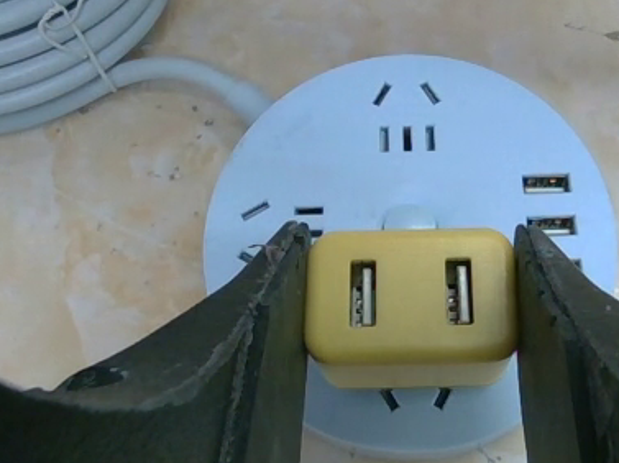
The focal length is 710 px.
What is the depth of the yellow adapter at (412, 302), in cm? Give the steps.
Physical size ~ 2.9 cm
Endpoints: (412, 230), (412, 386)
Size in the image = 386 - 230 = 156 px
Depth = focal length * physical size / size in the image = 710 * 2.9 / 156 = 13.2 cm
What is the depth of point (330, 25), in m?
0.250
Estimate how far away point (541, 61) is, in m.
0.243
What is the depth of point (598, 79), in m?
0.239
